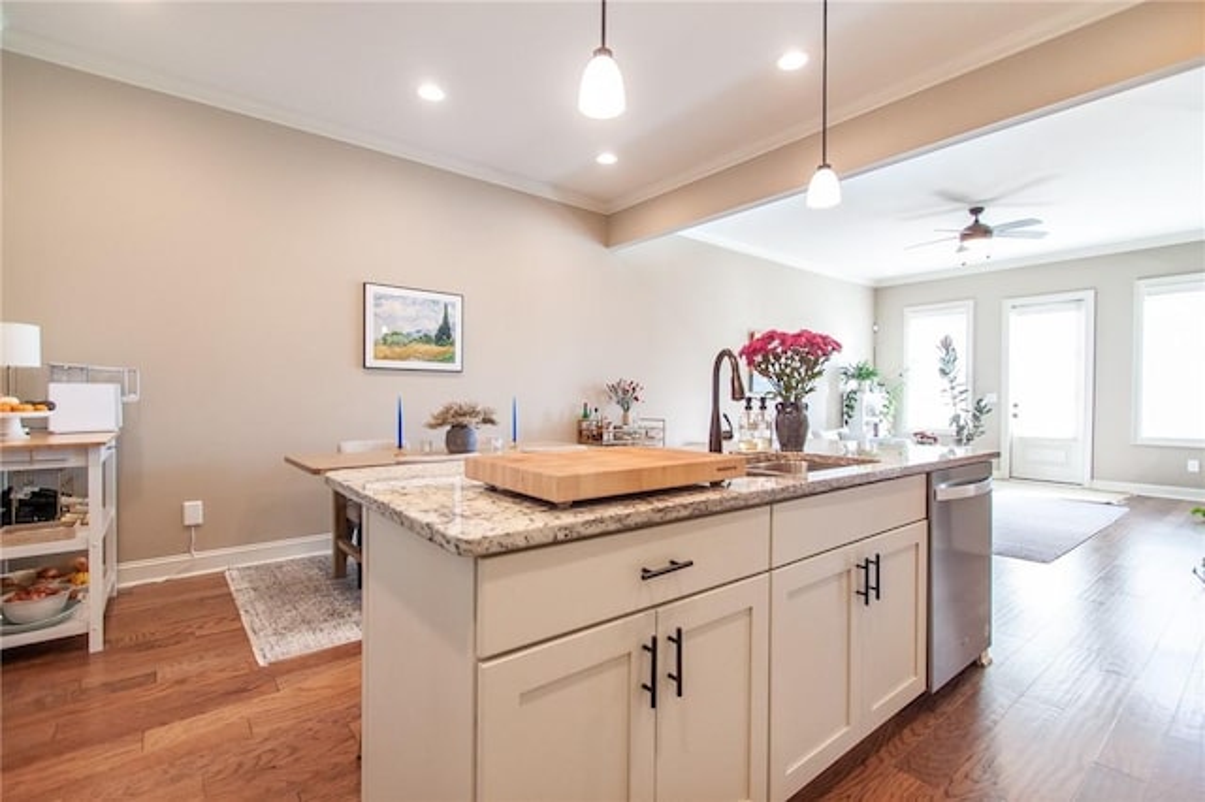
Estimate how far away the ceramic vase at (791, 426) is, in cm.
200.8
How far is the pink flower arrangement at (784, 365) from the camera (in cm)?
191.2
